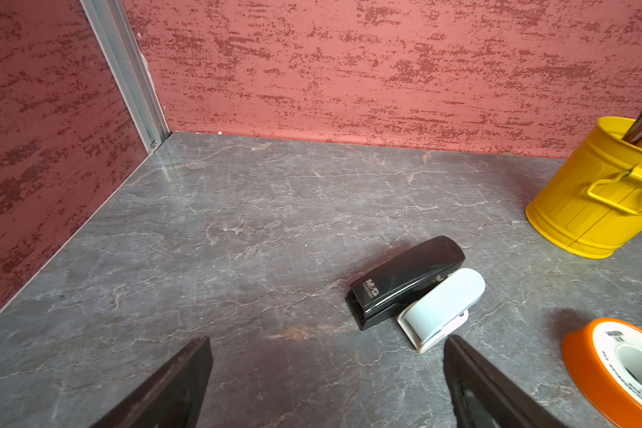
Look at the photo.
Prompt: Cropping away the half of the image with the part of the yellow pen bucket at column 604, row 197, which half would be kept, left or right?
Response: left

Prompt: Nudging the sealing tape roll at column 600, row 369 so it sits further from the image's vertical centre line means moving it which way, left or right?
Response: right

